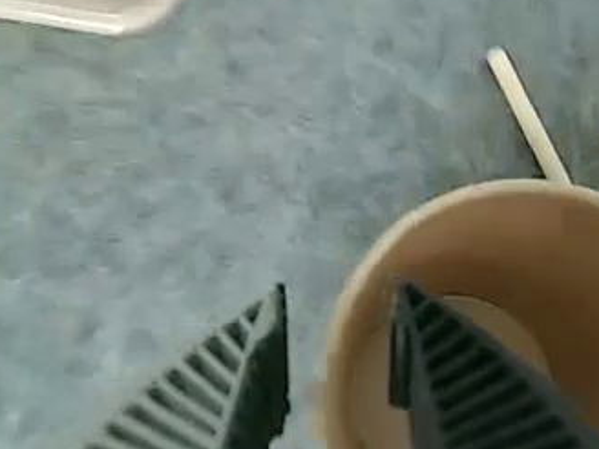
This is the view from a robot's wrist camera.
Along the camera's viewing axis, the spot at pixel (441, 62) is 9.5 in out.
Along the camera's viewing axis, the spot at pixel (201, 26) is 9.8 in out.
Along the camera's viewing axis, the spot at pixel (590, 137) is 9.2 in out.
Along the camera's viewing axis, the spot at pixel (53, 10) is 9.7 in out.
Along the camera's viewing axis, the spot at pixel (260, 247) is 9.1 in out.
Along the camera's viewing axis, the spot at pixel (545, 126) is 9.3 in out.
